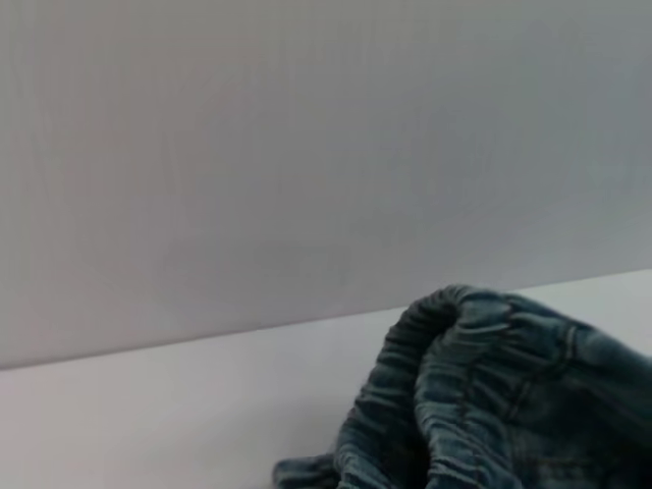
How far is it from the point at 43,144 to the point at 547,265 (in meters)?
0.287

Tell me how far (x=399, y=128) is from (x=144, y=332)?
18.0cm

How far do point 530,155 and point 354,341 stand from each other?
13.9cm

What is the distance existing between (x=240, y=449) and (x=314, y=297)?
0.325ft

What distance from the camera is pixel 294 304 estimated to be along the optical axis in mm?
361

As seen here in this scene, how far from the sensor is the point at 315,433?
0.995 feet

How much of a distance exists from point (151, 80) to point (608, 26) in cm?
20.6

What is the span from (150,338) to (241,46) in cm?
17.8

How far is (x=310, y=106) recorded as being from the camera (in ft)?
0.924

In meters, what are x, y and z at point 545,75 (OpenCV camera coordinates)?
(0.107, -0.082, 0.297)

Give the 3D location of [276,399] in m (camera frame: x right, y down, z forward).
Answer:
(-0.022, 0.078, 0.319)

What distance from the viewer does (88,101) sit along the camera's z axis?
0.256m

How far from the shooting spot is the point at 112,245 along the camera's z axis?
12.09 inches

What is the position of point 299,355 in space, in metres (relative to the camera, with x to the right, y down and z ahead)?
(-0.011, 0.059, 0.342)

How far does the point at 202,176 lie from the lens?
0.965ft

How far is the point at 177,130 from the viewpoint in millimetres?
275

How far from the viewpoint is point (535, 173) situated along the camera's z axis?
13.21 inches

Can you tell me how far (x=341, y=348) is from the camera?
34.6cm
